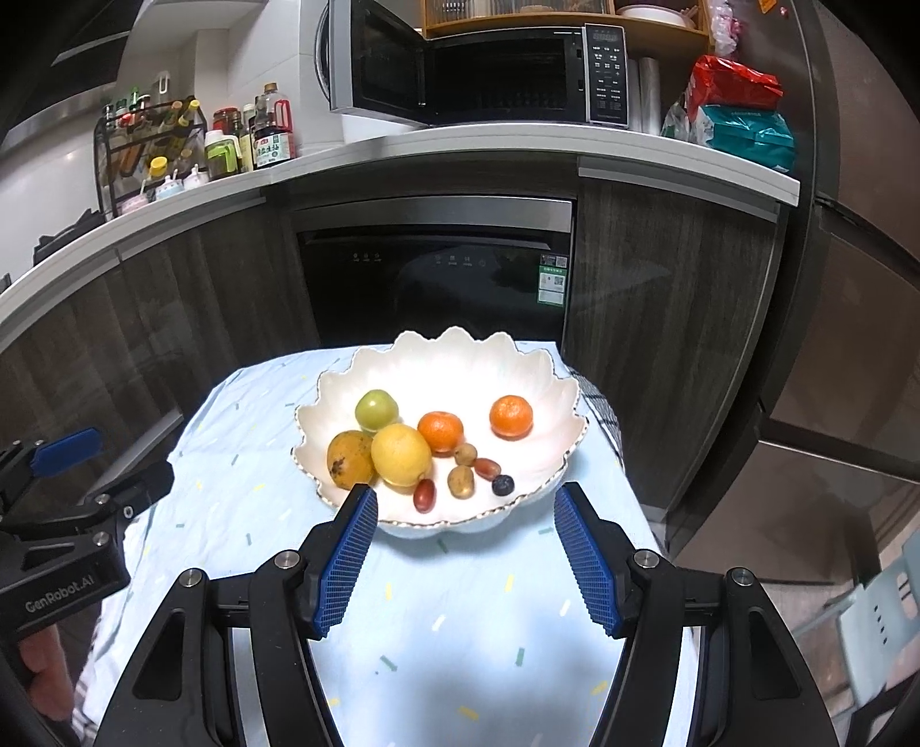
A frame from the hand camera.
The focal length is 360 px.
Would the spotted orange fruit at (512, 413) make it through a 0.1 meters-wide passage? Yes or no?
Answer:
yes
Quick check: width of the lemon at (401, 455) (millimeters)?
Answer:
52 millimeters
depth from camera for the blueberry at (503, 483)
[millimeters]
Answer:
312 millimeters
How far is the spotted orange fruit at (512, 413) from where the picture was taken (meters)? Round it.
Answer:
0.36 meters
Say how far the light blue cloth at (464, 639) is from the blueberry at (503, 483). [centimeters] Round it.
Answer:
14 centimeters
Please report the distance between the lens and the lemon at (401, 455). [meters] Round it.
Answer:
0.30 meters
